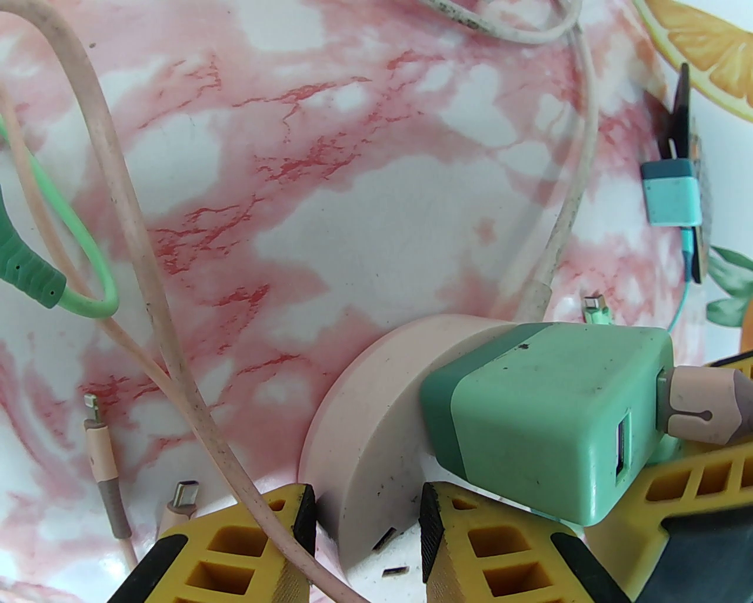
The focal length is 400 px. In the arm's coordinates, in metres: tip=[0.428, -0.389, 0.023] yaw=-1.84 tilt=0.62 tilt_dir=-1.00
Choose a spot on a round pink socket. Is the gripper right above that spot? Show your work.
Round pink socket: at (365, 412)
Spot straight below the gripper: (344, 486)
Offset right in the picture: about 0.004 m
Offset up in the picture: about 0.021 m
Picture right, in the arm's axes = (cos(yaw), sin(yaw)) = (cos(-1.84), sin(-1.84)) = (-0.266, -0.964)
Picture up, in the arm's axes = (-sin(yaw), cos(yaw)) = (0.964, -0.266)
Move = offset right * picture right + offset up * picture up = 0.004 * (-0.266, -0.964) + 0.021 * (0.964, -0.266) = (0.019, -0.009) m
New position = tip + move = (0.428, -0.389) + (0.019, -0.009) = (0.447, -0.398) m
Distance to move = sqrt(0.019^2 + (-0.009)^2) = 0.021 m
Lined up (within 0.02 m)? 0.021 >= 0.02, so no
